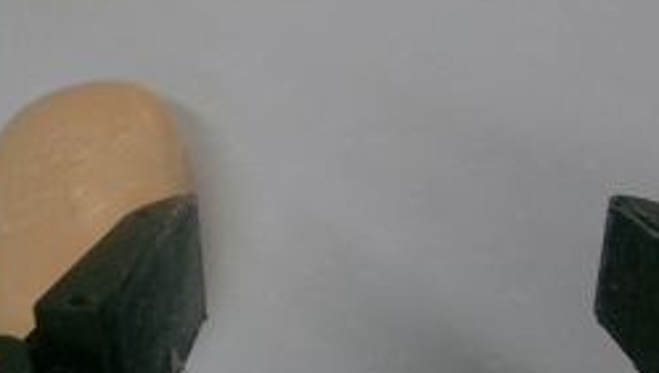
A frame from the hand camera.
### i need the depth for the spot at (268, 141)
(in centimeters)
18.2 centimeters or so.

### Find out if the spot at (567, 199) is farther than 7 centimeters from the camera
yep

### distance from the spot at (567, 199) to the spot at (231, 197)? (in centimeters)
Looks like 9.5 centimeters.

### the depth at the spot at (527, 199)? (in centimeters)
I'd estimate 15.5 centimeters.

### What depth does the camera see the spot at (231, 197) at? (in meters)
The spot at (231, 197) sits about 0.172 meters away.

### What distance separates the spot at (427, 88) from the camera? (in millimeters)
Approximately 184 millimeters.

